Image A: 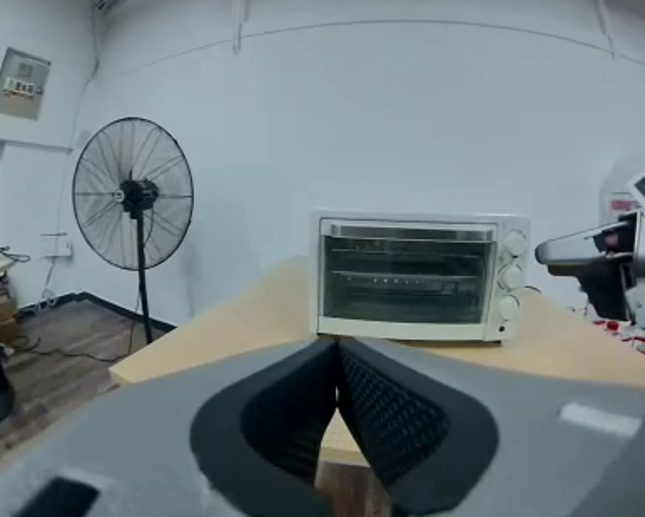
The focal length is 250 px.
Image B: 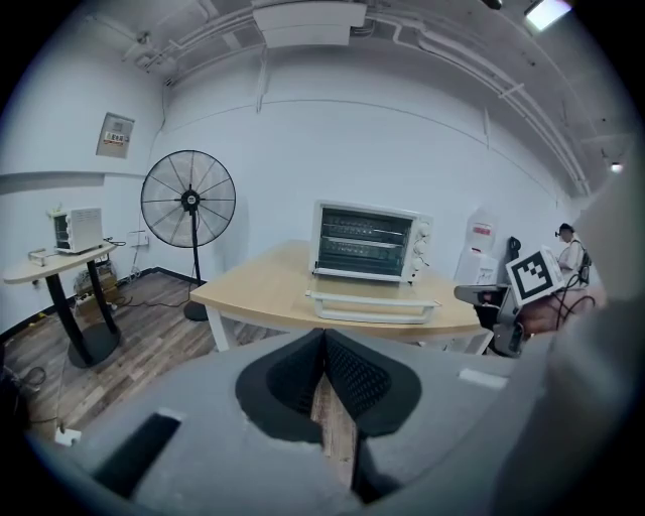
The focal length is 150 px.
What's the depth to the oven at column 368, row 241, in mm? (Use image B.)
530
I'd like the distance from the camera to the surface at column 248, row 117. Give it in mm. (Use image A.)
1359
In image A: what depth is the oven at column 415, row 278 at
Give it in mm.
482
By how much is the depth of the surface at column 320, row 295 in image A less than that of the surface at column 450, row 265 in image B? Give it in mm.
857
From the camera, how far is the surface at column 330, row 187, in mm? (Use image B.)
1300
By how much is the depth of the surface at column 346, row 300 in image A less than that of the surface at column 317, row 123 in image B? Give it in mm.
657
